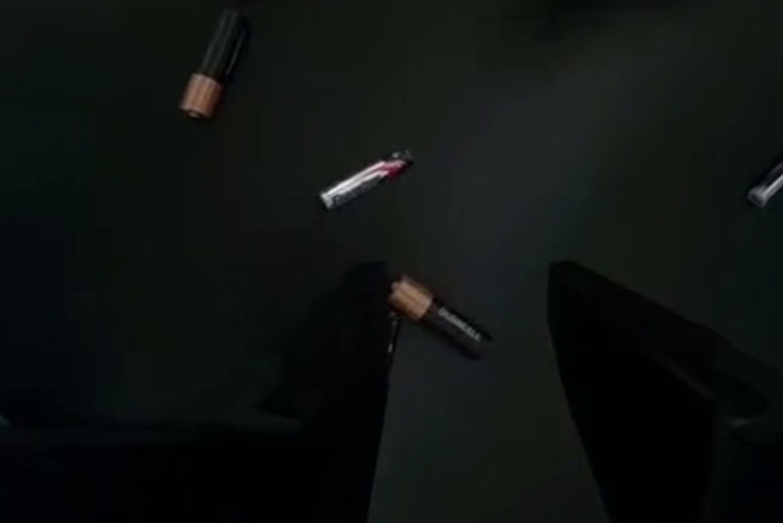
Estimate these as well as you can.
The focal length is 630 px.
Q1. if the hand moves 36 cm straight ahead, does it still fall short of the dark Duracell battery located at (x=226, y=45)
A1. no

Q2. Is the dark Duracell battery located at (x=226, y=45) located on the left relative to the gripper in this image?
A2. yes

